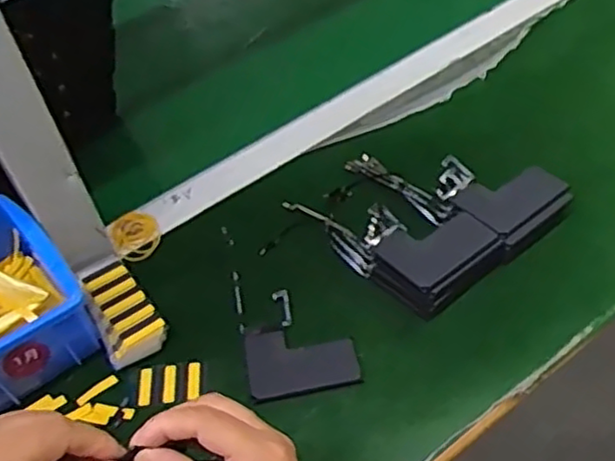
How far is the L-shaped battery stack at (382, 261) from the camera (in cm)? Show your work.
Opposite edges: (282, 202), (443, 310)
Actual size: about 15.0 cm
Size in pixels = sqrt((443 - 282)^2 + (310 - 202)^2) = 194 px
Focal length: about 690 px
Depth = focal length * actual size / size in pixels = 690 * 15.0 / 194 = 53.4 cm
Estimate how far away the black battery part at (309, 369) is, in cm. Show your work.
Opposite edges: (245, 367), (355, 350)
Actual size: about 7.8 cm
Size in pixels = sqrt((355 - 245)^2 + (367 - 350)^2) = 111 px
Depth = focal length * actual size / size in pixels = 690 * 7.8 / 111 = 48.5 cm
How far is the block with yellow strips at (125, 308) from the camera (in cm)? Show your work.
Opposite edges: (102, 268), (146, 359)
Actual size: about 7.4 cm
Size in pixels = sqrt((146 - 102)^2 + (359 - 268)^2) = 101 px
Depth = focal length * actual size / size in pixels = 690 * 7.4 / 101 = 50.6 cm
